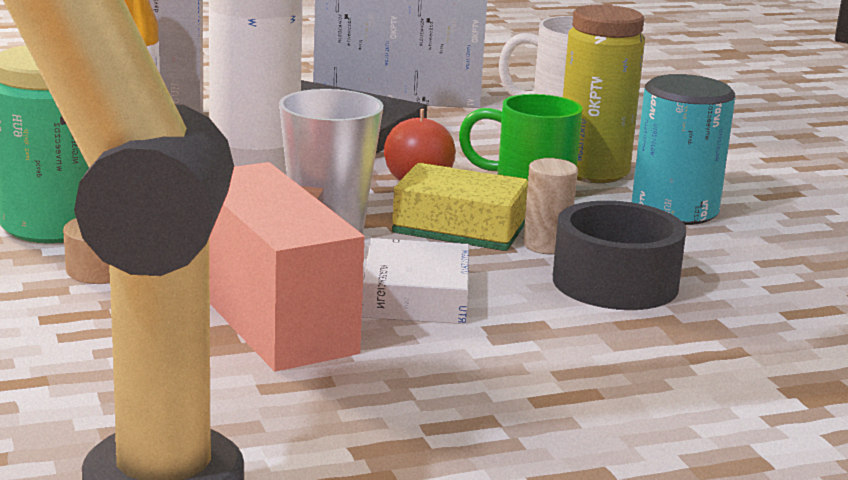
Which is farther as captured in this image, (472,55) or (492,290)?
(472,55)

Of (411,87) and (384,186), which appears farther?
(411,87)

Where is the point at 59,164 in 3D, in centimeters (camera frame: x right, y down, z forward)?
(-26.8, -5.6, 106.0)

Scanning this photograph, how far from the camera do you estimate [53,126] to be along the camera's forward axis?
1.048 metres

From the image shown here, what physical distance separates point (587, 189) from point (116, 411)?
623 mm

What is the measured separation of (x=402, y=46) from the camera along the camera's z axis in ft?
4.706

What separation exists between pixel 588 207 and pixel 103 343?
0.374 meters

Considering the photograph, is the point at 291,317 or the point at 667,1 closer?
the point at 291,317

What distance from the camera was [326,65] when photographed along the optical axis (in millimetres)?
1441

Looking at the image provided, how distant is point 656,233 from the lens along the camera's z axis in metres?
1.082

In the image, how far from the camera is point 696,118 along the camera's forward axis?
1.150 m

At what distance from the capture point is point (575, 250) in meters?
1.030

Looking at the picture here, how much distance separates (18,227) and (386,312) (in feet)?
0.976

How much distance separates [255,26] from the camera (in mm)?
1148

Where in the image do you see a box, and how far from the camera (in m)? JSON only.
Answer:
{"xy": [416, 281], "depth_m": 0.992}

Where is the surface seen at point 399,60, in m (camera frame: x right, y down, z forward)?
(-0.024, -0.179, 1.440)

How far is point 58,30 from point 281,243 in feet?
0.932

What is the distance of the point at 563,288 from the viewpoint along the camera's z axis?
3.445ft
